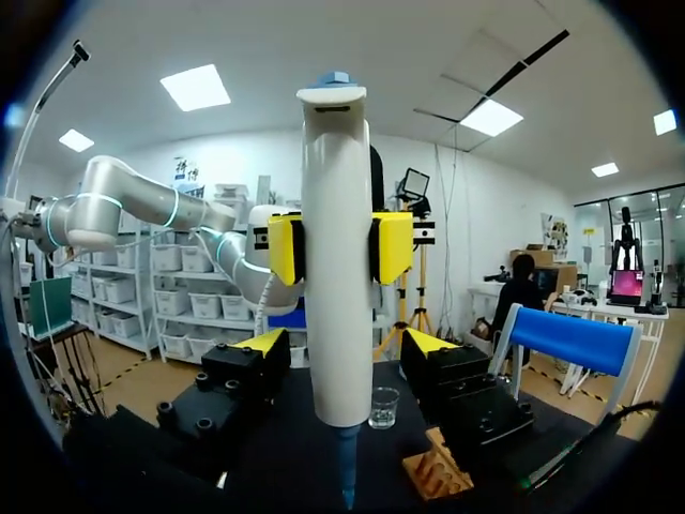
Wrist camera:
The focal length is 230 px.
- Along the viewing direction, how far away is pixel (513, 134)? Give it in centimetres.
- Around 199.3cm.
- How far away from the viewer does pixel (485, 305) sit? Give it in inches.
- Around 93.6in.
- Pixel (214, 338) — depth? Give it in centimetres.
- The camera is 170.9cm from pixel (214, 338).
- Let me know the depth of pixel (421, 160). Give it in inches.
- The camera is 102.0in from pixel (421, 160).
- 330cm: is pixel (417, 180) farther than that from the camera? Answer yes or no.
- No.
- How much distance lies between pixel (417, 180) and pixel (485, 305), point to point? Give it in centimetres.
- The distance is about 180.9cm.
